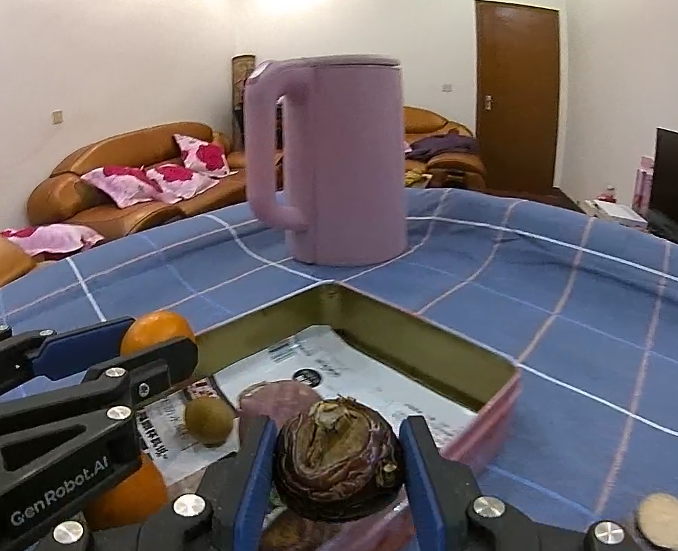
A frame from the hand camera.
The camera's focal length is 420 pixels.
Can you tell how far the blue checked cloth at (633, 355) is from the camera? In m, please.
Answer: 0.259 m
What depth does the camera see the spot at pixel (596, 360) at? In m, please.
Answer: 0.258 m
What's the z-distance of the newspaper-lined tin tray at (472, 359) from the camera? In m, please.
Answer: 0.211 m
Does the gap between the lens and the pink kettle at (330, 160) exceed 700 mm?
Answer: No
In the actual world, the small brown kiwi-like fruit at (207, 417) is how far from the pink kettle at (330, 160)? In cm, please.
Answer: 27.2 cm
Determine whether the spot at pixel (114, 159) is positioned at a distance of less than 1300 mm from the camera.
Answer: No
